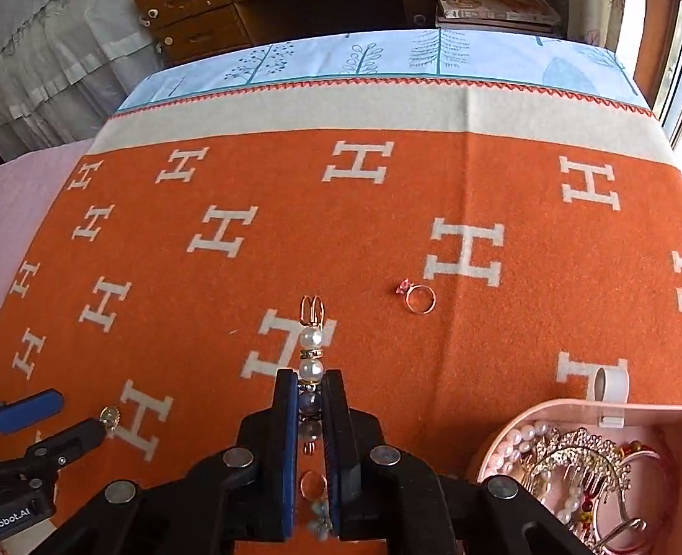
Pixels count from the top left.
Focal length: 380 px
Is the surface at <542, 136> in front of the surface at <162, 398>, as seen from the camera?
no
From where the camera stands, is the surface at <229, 274> or the surface at <515, 308> closer?
surface at <515, 308>
Please identify which of the surface at <36, 279> and the surface at <338, 12> is nearest the camera.
surface at <36, 279>
Depth estimate for the surface at <113, 56>, please. [mm]
989
